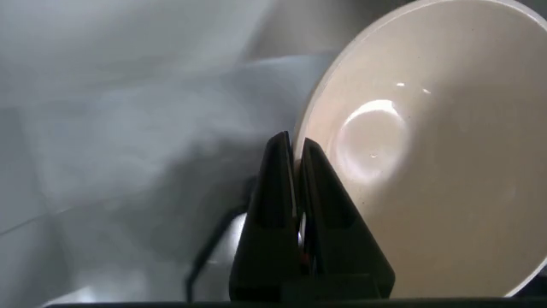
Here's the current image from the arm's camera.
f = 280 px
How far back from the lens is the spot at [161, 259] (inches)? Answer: ~28.0 inches
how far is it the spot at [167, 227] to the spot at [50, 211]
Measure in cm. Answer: ~25.8 centimetres
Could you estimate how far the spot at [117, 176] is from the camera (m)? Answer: ~0.660 metres
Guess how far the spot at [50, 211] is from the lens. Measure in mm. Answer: ~620 millimetres
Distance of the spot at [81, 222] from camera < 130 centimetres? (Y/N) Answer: Y
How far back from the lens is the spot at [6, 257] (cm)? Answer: ~48.0 centimetres
